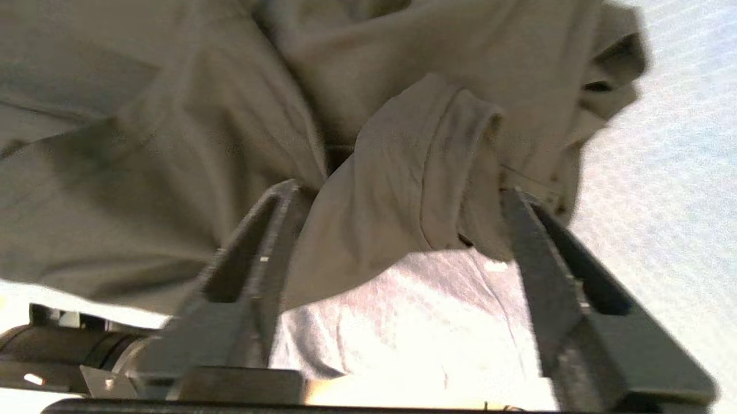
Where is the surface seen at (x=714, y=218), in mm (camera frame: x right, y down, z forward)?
(198, 6, 214)

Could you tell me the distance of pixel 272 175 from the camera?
20.3cm

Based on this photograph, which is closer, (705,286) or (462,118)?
(462,118)

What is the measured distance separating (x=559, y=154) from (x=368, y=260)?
0.367 feet

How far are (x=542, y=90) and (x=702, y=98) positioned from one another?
9.5 cm

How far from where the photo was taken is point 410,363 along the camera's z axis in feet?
0.87

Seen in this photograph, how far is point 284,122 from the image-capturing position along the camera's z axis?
19.1cm

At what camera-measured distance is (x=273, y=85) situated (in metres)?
0.18

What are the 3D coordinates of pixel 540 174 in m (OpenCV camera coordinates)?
(0.086, -0.017, 0.190)

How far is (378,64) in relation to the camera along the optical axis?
7.13 inches

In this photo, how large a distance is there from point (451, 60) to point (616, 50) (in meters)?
0.09

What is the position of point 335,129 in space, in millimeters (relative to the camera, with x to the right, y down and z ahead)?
(-19, -42, 195)

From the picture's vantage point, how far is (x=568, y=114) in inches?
7.35

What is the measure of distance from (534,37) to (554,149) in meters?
0.06

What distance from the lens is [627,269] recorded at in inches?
8.95

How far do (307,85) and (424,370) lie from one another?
0.21 m

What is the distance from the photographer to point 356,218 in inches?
7.12

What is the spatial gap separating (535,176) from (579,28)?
7.3cm

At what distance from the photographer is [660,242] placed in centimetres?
22.0
